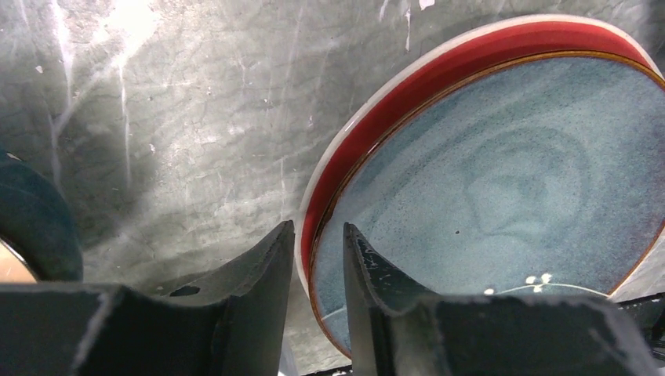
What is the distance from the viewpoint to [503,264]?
0.711ft

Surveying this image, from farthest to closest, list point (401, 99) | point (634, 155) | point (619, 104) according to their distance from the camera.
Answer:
point (634, 155) > point (619, 104) > point (401, 99)

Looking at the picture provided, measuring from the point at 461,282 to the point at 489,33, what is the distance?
0.15 meters

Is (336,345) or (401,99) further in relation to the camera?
(336,345)

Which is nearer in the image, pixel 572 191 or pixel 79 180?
pixel 79 180

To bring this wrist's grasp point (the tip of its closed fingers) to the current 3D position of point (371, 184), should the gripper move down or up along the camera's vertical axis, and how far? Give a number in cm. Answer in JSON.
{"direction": "up", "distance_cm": 2.0}

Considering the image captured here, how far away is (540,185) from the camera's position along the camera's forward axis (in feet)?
0.62

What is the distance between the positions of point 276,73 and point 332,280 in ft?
0.34

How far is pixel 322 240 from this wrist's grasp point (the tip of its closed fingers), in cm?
0.8

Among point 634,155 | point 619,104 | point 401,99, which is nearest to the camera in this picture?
point 401,99

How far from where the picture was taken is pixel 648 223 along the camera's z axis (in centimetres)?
19.9

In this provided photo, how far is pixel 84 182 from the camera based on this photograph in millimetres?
160

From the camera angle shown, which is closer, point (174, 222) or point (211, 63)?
point (211, 63)

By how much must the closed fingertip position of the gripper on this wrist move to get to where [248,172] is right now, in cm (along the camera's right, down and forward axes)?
(-3.6, -2.6, 2.5)

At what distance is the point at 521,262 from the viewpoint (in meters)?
0.22

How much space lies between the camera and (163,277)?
0.644 ft

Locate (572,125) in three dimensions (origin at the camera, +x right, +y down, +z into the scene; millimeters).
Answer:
(119, -32, 166)

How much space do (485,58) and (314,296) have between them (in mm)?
132

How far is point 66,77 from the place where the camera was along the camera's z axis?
5.42 inches

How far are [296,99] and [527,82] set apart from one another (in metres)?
0.10

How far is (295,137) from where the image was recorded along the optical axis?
0.556ft

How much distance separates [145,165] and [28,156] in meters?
0.05

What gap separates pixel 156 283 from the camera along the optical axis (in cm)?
19.7

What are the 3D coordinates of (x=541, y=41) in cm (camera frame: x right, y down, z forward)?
(8.3, -5.8, 13.2)

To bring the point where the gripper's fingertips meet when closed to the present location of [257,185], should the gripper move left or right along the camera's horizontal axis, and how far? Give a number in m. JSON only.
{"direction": "left", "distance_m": 0.033}

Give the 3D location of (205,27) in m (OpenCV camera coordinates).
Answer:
(-0.052, -0.067, 0.139)
